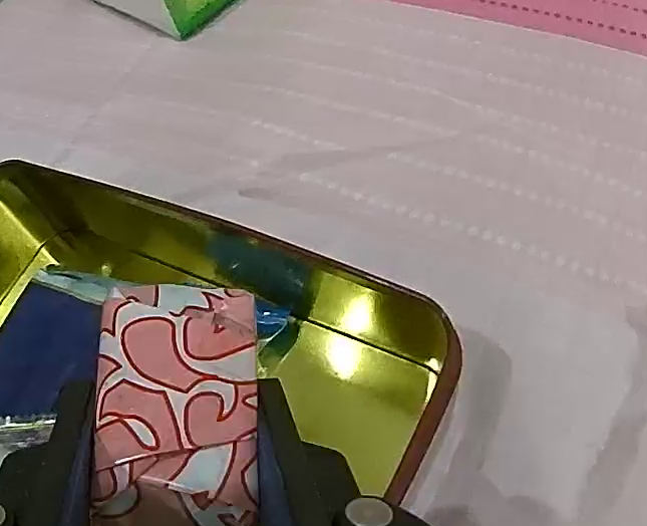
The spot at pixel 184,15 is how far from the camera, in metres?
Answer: 0.289
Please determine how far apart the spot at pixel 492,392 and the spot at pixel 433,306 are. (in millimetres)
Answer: 52
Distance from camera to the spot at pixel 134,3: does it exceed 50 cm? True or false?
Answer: false
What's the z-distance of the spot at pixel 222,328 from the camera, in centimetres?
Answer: 11.6
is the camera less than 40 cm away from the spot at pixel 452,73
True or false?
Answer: true
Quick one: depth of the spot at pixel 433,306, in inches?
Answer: 5.7
